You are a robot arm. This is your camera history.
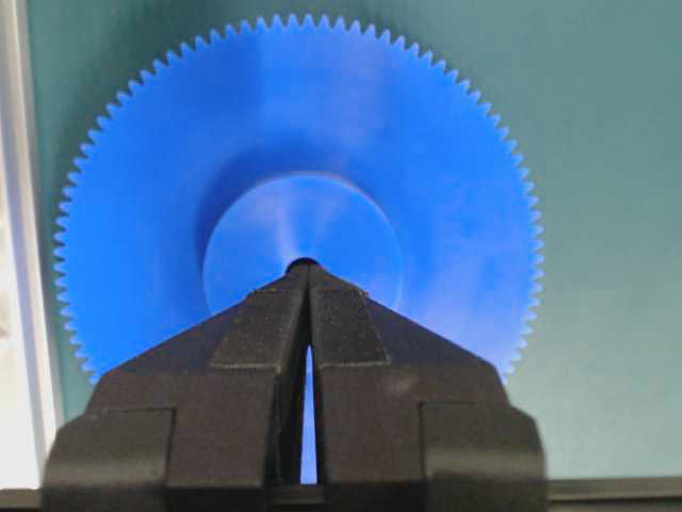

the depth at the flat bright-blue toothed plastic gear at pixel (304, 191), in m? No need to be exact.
0.21 meters.
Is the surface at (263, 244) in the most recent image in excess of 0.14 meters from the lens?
Yep.
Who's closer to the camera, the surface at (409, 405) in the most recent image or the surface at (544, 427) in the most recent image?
The surface at (409, 405) in the most recent image.
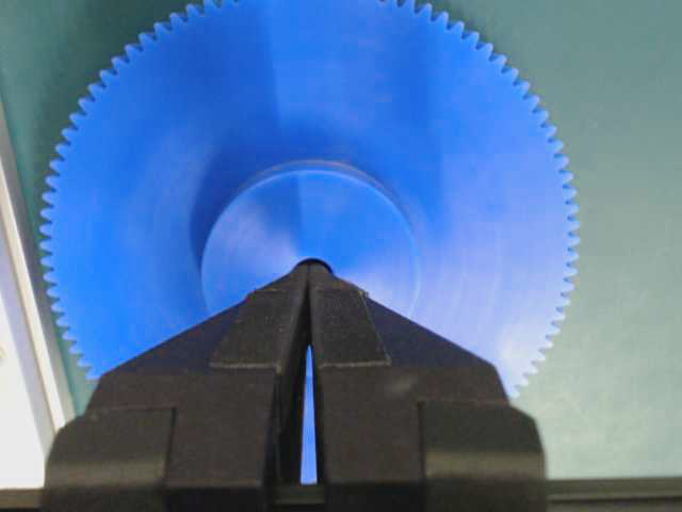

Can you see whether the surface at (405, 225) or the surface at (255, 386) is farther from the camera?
The surface at (405, 225).
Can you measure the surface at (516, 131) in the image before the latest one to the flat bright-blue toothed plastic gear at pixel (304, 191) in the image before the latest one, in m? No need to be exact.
0.08 meters.
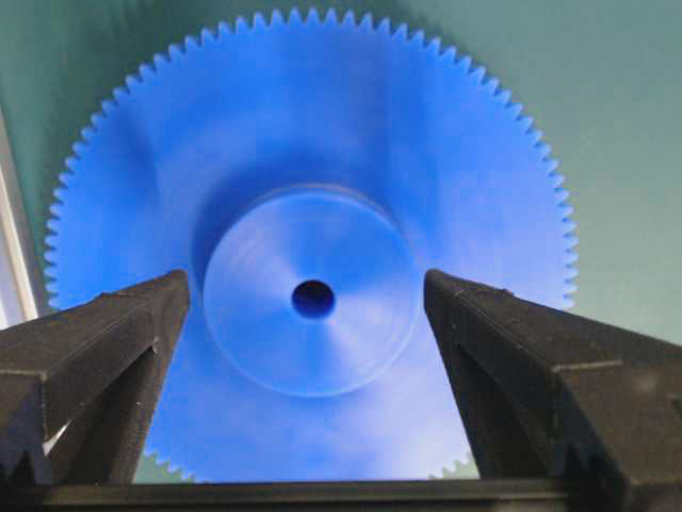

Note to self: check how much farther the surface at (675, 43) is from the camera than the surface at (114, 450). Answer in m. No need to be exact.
0.08 meters.
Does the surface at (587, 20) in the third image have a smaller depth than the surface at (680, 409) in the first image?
Yep.
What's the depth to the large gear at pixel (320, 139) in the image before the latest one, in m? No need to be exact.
0.19 meters.
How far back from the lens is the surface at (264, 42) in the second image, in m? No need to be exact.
0.19 meters.
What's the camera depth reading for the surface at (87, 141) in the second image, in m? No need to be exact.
0.19 meters.
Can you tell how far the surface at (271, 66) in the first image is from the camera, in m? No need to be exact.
0.22 meters.
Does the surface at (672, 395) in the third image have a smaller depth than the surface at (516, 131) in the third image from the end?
Yep.
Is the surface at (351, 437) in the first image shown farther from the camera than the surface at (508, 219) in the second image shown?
Nope.
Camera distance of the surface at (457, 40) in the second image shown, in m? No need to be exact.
0.19 meters.
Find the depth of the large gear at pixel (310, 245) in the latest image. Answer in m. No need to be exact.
0.19 meters.
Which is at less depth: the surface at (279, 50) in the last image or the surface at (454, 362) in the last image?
The surface at (454, 362) in the last image.
